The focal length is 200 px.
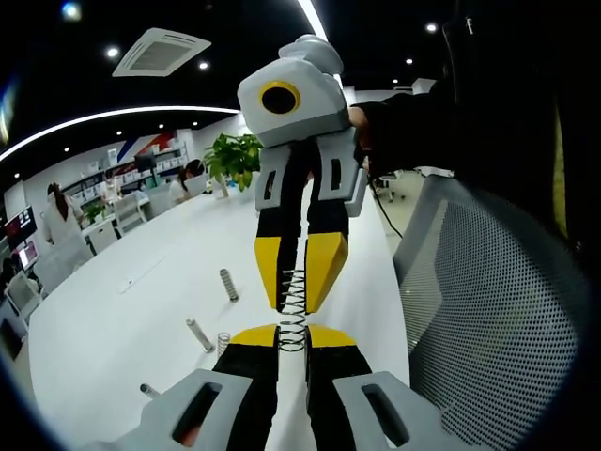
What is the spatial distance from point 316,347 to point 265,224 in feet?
0.285

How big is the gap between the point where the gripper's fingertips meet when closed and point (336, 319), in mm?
141

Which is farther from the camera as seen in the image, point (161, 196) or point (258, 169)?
point (161, 196)

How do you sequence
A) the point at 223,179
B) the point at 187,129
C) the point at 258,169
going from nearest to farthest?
1. the point at 258,169
2. the point at 223,179
3. the point at 187,129

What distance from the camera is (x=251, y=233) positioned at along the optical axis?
0.537 m

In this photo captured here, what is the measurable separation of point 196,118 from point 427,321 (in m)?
7.578

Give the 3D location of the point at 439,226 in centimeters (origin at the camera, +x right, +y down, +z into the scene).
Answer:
(20.9, -0.9, 23.5)

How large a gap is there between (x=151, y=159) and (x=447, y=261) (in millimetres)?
4664

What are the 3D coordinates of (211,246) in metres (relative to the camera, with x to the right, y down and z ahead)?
(-0.228, 0.036, 0.501)

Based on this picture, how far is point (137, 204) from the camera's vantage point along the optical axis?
227.2 cm

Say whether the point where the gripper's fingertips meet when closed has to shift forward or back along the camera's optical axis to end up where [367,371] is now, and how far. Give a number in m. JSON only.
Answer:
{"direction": "back", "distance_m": 0.059}

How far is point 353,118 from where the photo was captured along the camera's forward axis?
0.174m

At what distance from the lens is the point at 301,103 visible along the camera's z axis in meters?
0.114

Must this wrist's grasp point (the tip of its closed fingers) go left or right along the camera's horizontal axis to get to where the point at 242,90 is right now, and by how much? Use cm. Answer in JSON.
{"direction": "left", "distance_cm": 4.0}

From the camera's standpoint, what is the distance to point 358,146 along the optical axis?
13.3 centimetres

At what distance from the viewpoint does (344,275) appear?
316mm

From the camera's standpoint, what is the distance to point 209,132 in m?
5.880

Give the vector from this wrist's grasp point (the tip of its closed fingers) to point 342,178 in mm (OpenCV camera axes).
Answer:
(26, -95, 8)

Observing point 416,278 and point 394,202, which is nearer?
point 416,278

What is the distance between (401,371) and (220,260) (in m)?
0.402

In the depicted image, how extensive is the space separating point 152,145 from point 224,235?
253.90 inches

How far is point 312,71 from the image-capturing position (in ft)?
0.312

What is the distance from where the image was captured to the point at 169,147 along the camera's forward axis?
16.715 feet

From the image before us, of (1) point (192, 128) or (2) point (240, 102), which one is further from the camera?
(1) point (192, 128)

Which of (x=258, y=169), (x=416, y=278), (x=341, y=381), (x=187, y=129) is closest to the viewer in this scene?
(x=341, y=381)

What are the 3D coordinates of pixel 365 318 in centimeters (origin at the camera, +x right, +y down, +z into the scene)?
(9.0, 11.0, 22.9)

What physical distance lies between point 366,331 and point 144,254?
0.680 meters
